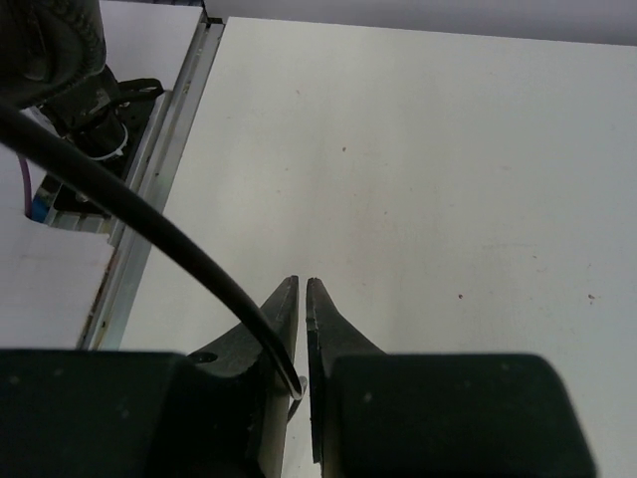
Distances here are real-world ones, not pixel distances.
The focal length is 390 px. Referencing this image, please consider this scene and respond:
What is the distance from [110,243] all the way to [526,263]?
18.74 inches

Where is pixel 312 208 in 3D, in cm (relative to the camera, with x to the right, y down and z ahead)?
(-0.8, -4.3, 46.8)

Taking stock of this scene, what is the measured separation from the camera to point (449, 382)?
0.033 metres

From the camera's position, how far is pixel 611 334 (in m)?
0.402

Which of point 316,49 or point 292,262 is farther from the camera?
point 316,49

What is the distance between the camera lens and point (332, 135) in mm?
517

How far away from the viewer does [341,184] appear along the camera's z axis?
484mm

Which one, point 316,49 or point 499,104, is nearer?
point 499,104

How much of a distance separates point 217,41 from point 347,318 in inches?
19.36

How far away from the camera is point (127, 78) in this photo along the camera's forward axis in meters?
0.565

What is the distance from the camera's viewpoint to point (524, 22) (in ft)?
2.001

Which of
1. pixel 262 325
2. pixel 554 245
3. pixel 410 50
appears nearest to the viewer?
pixel 262 325

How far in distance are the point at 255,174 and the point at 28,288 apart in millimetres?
283

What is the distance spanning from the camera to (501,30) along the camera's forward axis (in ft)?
2.043

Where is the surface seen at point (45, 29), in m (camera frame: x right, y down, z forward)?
(-0.242, -0.190, 0.341)

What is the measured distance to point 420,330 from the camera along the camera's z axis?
40.4cm

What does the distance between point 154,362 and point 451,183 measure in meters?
0.493
